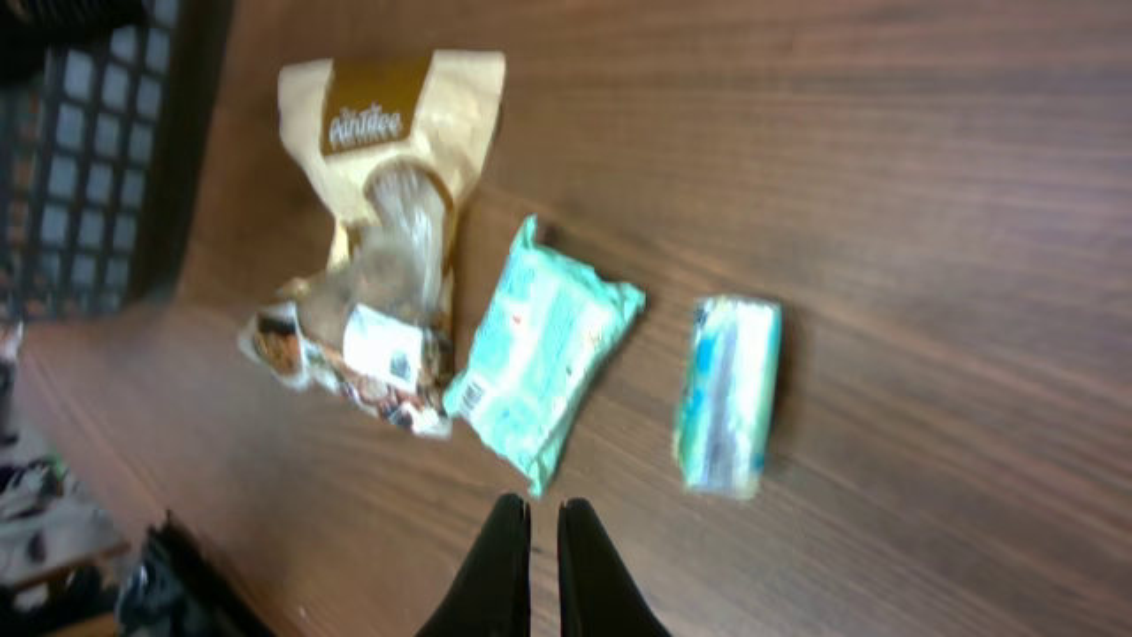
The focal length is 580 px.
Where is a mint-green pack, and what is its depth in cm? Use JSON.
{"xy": [559, 315], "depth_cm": 27.2}
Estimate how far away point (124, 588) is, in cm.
49.9
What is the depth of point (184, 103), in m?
0.469
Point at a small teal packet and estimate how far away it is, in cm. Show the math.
Position in the image: (736, 330)
Endpoints: (711, 492), (742, 298)
Apparent size = √((742 − 711)² + (492 − 298)²) = 196 px
Actual size ≈ 8.0 cm
Depth = focal length × actual size / apparent size = 580 × 8.0 / 196 = 23.7 cm
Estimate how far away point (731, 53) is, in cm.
26.4
